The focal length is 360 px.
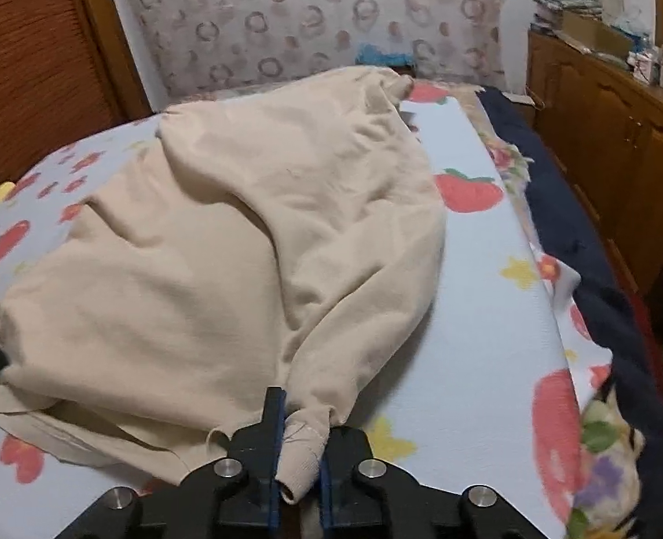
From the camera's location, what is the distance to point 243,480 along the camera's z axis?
71 millimetres

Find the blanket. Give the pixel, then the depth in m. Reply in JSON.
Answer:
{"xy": [358, 319], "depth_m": 0.134}

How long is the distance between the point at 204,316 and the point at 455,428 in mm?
109

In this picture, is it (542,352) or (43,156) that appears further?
(43,156)

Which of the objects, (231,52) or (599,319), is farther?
(231,52)

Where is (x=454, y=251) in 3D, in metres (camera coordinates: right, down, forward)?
(0.069, -0.011, 0.193)

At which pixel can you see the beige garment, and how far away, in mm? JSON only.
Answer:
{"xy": [213, 261], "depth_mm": 157}

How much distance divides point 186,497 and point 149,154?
260 millimetres

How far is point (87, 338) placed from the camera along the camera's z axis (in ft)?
0.441

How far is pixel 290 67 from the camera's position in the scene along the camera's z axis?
75.91 inches

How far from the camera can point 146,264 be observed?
15.3 cm

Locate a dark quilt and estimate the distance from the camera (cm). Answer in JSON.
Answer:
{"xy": [590, 261], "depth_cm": 52.5}

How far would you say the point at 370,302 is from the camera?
139 millimetres

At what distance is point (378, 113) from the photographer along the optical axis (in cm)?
25.7

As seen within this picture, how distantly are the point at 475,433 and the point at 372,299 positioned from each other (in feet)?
0.218

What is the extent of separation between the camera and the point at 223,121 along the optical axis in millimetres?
259

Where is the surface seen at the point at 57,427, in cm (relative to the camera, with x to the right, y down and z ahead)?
(-13.1, 7.3, 12.3)

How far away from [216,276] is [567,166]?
6.057ft

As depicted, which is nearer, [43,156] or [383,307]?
[383,307]

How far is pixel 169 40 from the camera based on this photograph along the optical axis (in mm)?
1803
